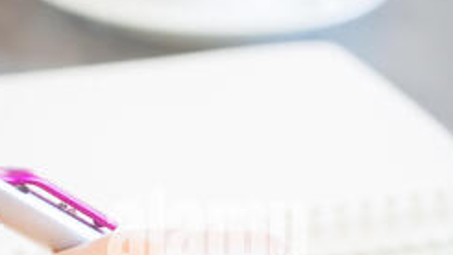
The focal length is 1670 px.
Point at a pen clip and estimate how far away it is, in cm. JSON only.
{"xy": [58, 194], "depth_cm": 40.0}
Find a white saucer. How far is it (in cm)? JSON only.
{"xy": [119, 2], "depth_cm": 69.3}
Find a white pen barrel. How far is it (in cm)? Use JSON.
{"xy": [13, 206], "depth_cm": 38.8}
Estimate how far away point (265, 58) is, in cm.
63.8
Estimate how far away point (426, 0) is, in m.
0.778
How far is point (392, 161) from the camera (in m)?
0.557
